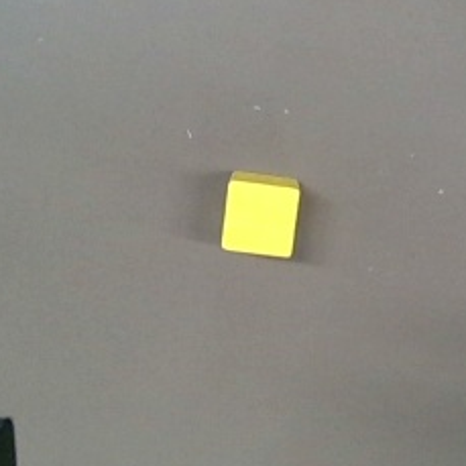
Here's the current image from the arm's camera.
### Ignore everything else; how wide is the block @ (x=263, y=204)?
4.8 cm.

